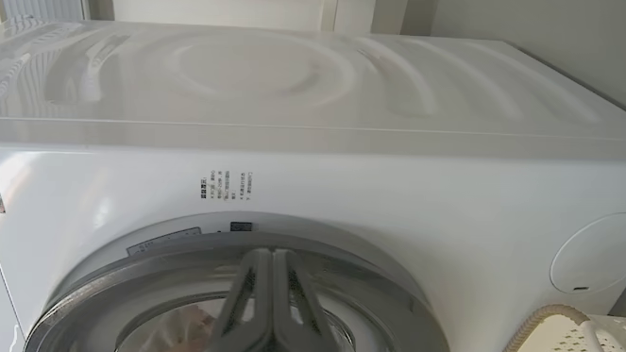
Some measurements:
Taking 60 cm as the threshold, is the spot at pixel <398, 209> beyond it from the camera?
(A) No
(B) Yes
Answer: A
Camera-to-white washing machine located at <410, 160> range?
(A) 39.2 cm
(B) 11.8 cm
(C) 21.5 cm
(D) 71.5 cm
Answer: A
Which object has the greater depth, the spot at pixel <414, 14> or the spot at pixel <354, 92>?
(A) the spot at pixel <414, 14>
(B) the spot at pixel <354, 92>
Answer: A
